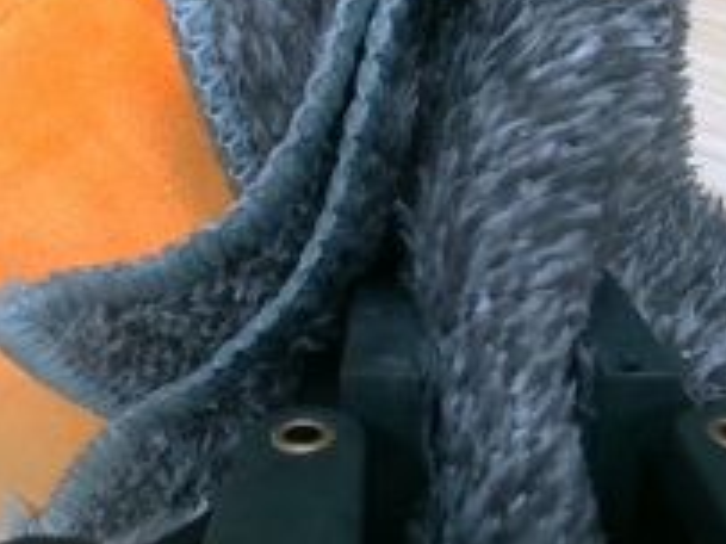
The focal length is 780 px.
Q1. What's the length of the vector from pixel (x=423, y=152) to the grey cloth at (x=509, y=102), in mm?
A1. about 11 millimetres

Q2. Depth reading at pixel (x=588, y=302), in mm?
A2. about 80 millimetres

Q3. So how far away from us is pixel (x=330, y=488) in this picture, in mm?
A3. about 63 millimetres

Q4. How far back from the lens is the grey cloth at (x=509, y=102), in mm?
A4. about 81 millimetres

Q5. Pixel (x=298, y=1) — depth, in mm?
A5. about 87 millimetres

